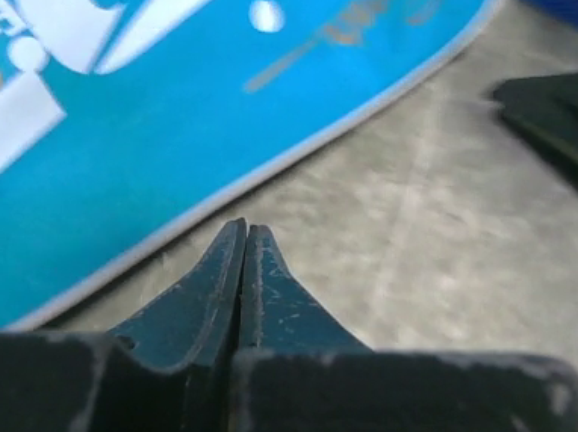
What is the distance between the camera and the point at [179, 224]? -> 25.9 cm.
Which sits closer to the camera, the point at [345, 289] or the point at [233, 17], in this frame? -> The point at [233, 17].
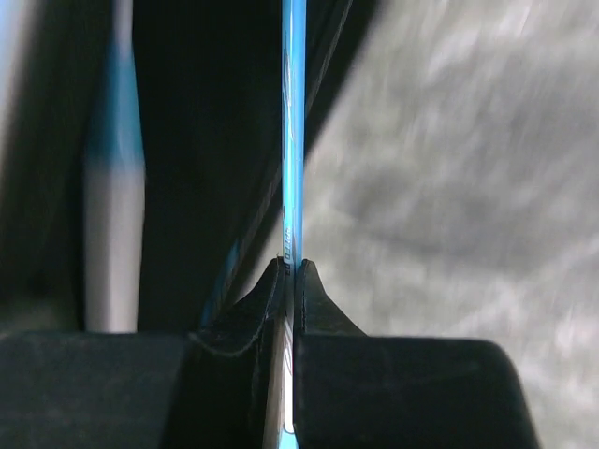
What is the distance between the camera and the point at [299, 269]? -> 12.8 cm.
